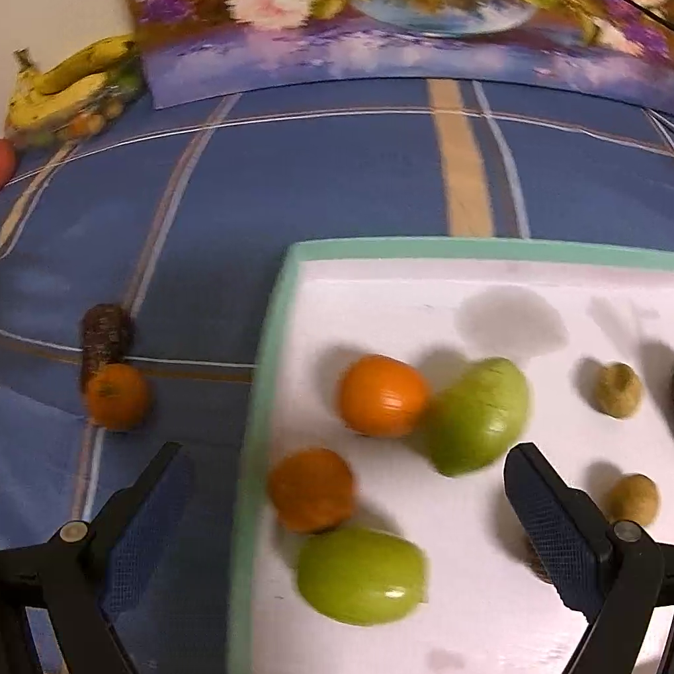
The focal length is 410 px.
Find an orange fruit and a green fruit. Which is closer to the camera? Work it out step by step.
Orange fruit: at (383, 395), depth: about 15.3 cm
Green fruit: at (361, 577), depth: about 12.0 cm
Compare the depths: 12.0 < 15.3
Closer: green fruit
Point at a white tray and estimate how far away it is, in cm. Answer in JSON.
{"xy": [471, 663], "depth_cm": 12.2}
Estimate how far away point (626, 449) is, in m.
0.156
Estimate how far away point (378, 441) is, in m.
0.175
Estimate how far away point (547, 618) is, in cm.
12.6
